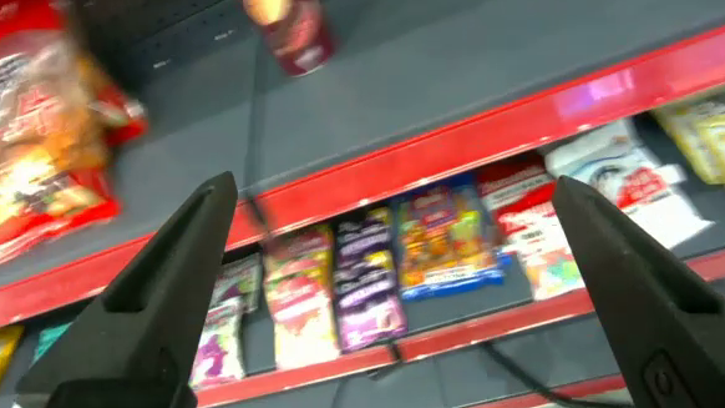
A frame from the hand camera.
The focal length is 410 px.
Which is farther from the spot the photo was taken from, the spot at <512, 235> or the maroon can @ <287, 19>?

spot at <512, 235>

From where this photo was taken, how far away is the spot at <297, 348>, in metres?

0.710

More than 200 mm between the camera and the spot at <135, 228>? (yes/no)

Yes

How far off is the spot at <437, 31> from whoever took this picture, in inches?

15.4

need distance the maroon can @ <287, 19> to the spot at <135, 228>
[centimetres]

24.6

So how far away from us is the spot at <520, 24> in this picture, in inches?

13.8

